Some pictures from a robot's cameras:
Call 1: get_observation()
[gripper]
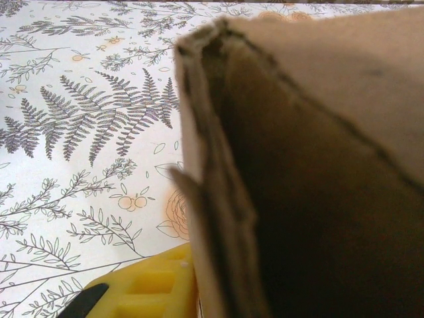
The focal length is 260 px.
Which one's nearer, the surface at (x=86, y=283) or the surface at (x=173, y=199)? The surface at (x=86, y=283)
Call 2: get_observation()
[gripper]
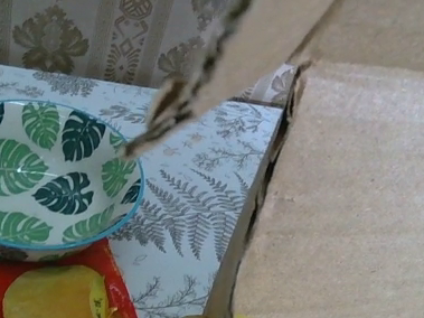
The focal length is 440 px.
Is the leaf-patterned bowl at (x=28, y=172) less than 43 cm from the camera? Yes
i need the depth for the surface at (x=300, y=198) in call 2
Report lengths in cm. Approx. 8.1 cm
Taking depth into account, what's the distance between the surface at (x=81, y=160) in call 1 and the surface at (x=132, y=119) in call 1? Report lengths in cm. Approx. 5.2 cm
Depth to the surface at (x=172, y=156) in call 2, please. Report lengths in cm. Approx. 39.0 cm
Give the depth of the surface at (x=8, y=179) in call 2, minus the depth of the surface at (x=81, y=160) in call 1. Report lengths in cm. 9.7 cm
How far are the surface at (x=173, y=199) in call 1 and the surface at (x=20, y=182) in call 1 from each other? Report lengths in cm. Approx. 10.6 cm
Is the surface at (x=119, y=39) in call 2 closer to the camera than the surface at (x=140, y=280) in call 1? No
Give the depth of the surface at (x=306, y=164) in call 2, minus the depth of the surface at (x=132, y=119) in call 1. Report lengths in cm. -13.9 cm
